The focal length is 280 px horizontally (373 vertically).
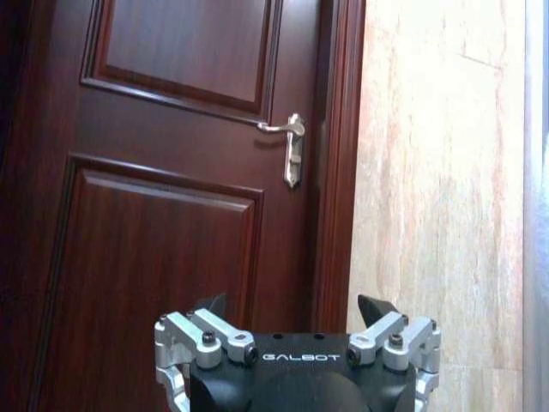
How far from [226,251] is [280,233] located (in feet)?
0.45

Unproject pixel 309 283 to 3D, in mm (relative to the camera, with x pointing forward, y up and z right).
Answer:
(643, -130, 70)

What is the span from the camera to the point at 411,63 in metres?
0.71

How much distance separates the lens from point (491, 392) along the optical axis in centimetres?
67.2

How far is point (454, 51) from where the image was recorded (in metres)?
0.74

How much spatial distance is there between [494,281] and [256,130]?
679 mm

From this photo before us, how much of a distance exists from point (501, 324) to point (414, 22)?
622mm

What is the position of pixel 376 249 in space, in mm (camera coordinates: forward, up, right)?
(645, -71, 226)

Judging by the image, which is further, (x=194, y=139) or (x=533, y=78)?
(x=533, y=78)

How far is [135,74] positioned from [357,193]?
56.9 centimetres

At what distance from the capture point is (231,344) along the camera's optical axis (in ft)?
0.42

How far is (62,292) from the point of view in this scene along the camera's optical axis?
0.59 metres

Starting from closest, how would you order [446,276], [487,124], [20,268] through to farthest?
[20,268]
[446,276]
[487,124]

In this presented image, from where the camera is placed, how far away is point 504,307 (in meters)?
0.71

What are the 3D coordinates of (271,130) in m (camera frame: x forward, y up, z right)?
(0.714, 0.152, -0.019)

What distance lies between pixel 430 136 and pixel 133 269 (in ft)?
2.49

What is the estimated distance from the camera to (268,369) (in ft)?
0.40

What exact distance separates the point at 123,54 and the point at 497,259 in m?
1.01

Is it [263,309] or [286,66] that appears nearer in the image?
[263,309]

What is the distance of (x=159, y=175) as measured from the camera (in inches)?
25.65

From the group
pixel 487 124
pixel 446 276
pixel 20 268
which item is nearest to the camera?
pixel 20 268

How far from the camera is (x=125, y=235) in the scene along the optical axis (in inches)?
24.66
